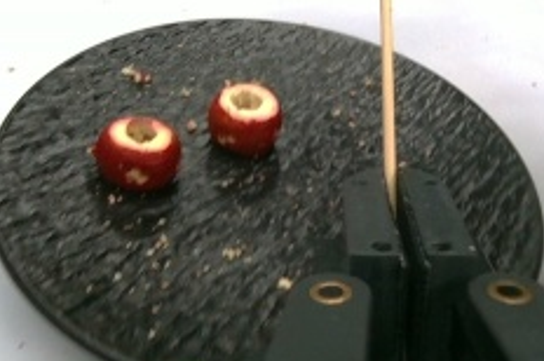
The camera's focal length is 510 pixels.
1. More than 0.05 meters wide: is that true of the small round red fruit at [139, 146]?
No
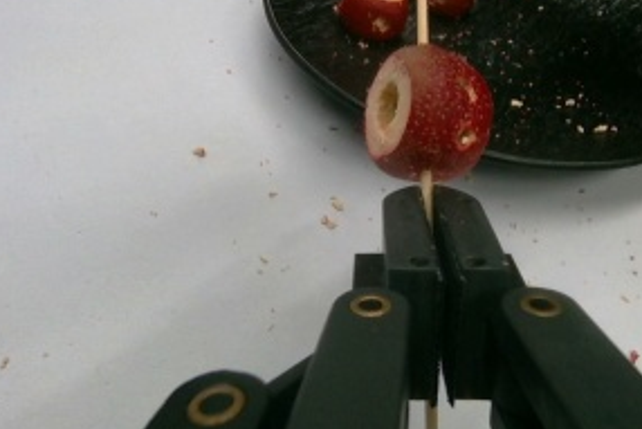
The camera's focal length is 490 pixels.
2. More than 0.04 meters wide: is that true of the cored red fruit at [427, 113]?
No
